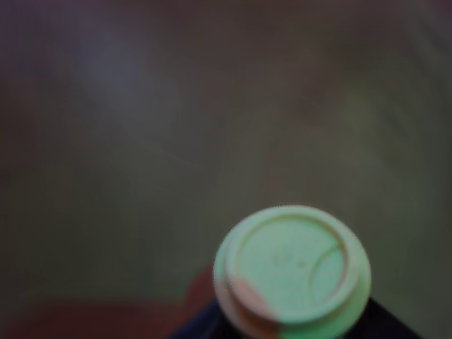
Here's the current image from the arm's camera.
I need the width of the cup located at column 292, row 268. Give it in centimetres.
=> around 3.0 centimetres
